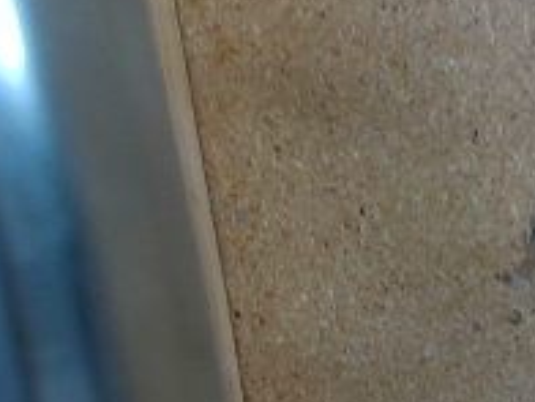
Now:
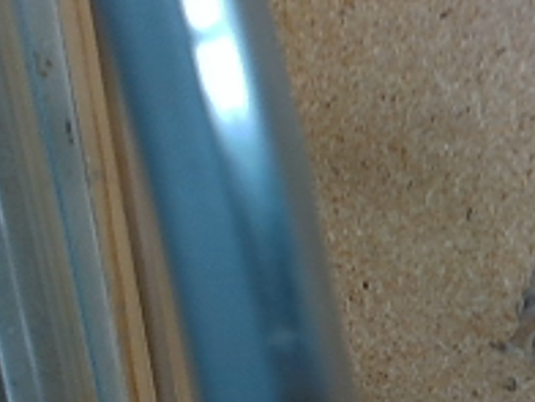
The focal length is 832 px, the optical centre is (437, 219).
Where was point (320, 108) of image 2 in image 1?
[314, 17]
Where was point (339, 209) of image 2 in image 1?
[334, 129]
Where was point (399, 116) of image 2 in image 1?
[401, 27]
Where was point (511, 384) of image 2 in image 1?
[516, 317]
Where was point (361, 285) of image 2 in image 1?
[357, 211]
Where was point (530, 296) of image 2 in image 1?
out of view
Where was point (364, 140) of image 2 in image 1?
[362, 54]
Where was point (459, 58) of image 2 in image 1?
out of view
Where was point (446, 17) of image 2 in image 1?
out of view
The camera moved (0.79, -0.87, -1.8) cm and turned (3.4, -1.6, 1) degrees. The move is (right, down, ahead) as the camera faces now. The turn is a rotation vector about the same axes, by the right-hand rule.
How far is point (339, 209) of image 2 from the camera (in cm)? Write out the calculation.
Match in image 1: (334, 129)
Lens distortion: small
Without the rotation = (334, 129) rotated by (-3.4, 1.6, -1) degrees = (357, 180)
Parallax in y = 180 - 209 = -29 px
Pixels from centre = 180 - 219 = -39 px
Depth = (focal length · move down - pixels from centre · move ahead) / parallax = (832 · (-0.87) - (-39) · (-1.8)) / (-29) = (-723.84 - 70.2) / (-29) = -794.04 / (-29) = 27.4 cm
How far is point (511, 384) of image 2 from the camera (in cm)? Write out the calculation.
Match in image 1: (516, 317)
Lens distortion: small
Without the rotation = (516, 317) rotated by (-3.4, 1.6, -1) degrees = (542, 366)
Parallax in x = 542 - 511 = 31 px
Pixels from centre = 542 - 437 = 105 px
Depth = (focal length · move right - pixels from centre · move ahead) / parallax = (832 · 0.79 - 105 · (-1.8)) / 31 = (657.28 - (-189)) / 31 = 846.28 / 31 = 27.3 cm
